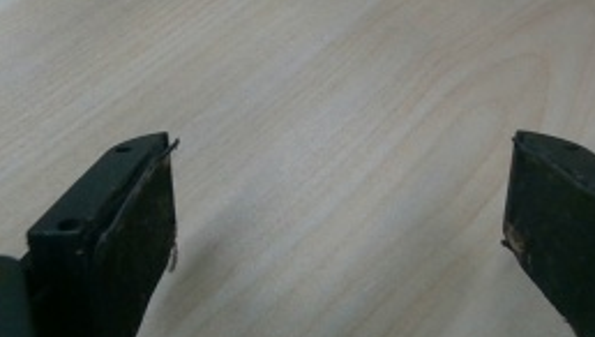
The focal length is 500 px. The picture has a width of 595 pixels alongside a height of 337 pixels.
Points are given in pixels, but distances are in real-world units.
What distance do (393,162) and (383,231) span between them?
0.019m

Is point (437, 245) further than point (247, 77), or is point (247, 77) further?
point (247, 77)

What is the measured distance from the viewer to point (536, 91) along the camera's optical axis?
0.137 meters

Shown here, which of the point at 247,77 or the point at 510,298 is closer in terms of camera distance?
the point at 510,298

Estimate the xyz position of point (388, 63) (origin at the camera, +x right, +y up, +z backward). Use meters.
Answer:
(0.026, 0.030, -0.141)

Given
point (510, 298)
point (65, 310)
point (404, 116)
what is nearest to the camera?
point (65, 310)

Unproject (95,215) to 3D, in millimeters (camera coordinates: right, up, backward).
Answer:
(-27, -6, -67)

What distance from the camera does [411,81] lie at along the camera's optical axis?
0.138 meters

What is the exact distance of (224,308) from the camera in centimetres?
11.2

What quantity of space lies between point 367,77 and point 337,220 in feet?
0.142

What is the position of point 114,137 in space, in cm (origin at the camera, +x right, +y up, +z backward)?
(-4.8, 0.8, -13.1)

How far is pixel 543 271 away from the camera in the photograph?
88mm

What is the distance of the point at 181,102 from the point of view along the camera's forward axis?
0.443ft

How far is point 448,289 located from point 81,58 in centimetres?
11.5

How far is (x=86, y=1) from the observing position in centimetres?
15.2

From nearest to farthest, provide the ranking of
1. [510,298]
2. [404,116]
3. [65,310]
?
[65,310] < [510,298] < [404,116]

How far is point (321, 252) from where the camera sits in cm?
11.7

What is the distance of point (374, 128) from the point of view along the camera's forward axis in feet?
0.432

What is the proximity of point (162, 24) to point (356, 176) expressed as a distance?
0.244ft

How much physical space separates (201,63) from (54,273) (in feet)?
0.289

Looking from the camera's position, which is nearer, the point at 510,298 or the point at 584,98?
the point at 510,298

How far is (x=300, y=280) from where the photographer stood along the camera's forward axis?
11.4 cm

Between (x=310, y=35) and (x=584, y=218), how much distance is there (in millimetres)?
93
